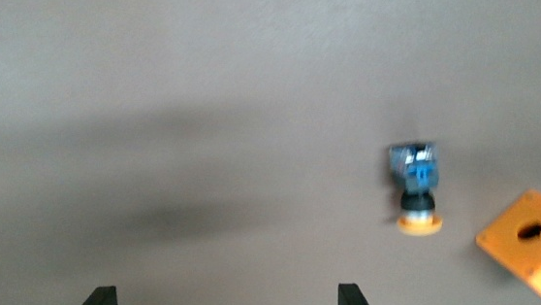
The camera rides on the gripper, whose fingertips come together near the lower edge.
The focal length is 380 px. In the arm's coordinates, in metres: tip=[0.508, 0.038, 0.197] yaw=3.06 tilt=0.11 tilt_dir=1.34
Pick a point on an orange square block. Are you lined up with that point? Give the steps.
Orange square block: at (525, 243)
Going straight down, the gripper lands at: (242, 172)
Gap right in the image ≈ 0.247 m
Gap up in the image ≈ -0.055 m
Image right, in the arm's axes = (cos(yaw), sin(yaw)) = (cos(3.06), sin(3.06)) = (-0.997, 0.082)
Image up, in the arm's axes = (-sin(yaw), cos(yaw)) = (-0.082, -0.997)
Move = gap right · image right + gap up · image up = 0.247 · (-0.997, 0.082) + (-0.055) · (-0.082, -0.997) = (-0.242, 0.075) m
Goal = tip + move = (0.508, 0.038) + (-0.242, 0.075) = (0.266, 0.113) m
Distance to move = √((-0.242)² + 0.075²) = 0.253 m
Lined up (within 0.02 m)? 0.253 ≥ 0.02, so no
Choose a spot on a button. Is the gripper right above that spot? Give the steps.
Button: at (415, 190)
Going straight down, the gripper lands at: (242, 172)
Gap right in the image ≈ 0.151 m
Gap up in the image ≈ -0.010 m
Image right, in the arm's axes = (cos(yaw), sin(yaw)) = (cos(3.06), sin(3.06)) = (-0.997, 0.082)
Image up, in the arm's axes = (-sin(yaw), cos(yaw)) = (-0.082, -0.997)
Move = gap right · image right + gap up · image up = 0.151 · (-0.997, 0.082) + (-0.010) · (-0.082, -0.997) = (-0.150, 0.022) m
Goal = tip + move = (0.508, 0.038) + (-0.150, 0.022) = (0.358, 0.060) m
Distance to move = √((-0.150)² + 0.022²) = 0.152 m
Lined up (within 0.02 m)? 0.152 ≥ 0.02, so no
